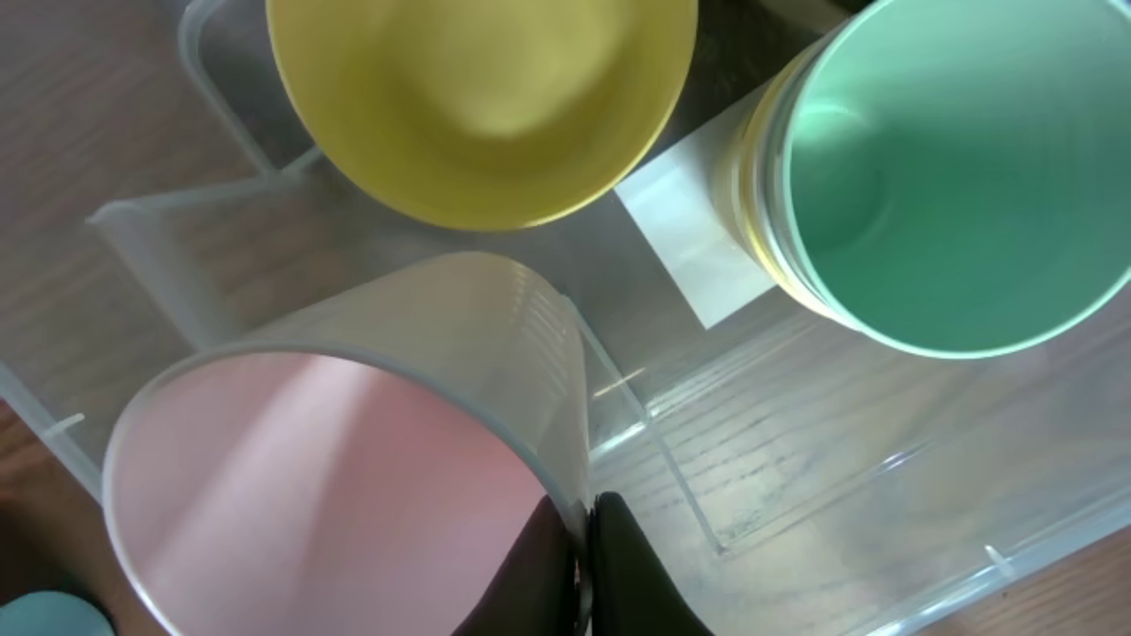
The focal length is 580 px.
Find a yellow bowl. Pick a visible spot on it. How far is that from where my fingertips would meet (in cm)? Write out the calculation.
Where the fingertips would meet: at (563, 522), depth ≈ 9.5 cm
Yellow bowl: at (485, 106), depth ≈ 20.8 cm
Ahead = object depth − fingertip depth = 20.8 − 9.5 = 11.3 cm
Right of the fingertips ≈ -3.0 cm
Down from the fingertips ≈ -11.1 cm
Distance = √(ahead² + right² + down²) = √(11.3² + (-3.0)² + (-11.1)²) = 16.1 cm
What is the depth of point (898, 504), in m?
0.264
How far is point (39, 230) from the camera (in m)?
0.245
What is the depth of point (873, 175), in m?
0.193
